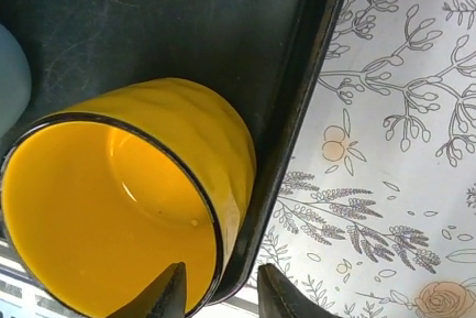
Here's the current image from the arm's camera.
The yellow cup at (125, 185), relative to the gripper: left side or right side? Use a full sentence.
The yellow cup at (125, 185) is positioned to the gripper's left.

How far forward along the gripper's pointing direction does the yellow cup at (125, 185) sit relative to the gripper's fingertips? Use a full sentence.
Along where the gripper points, the separation between its tips and the yellow cup at (125, 185) is 7 cm.

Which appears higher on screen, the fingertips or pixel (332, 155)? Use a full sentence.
Pixel (332, 155) is higher in the image.

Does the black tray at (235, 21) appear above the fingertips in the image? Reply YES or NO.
YES.

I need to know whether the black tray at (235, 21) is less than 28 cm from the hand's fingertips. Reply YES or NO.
YES

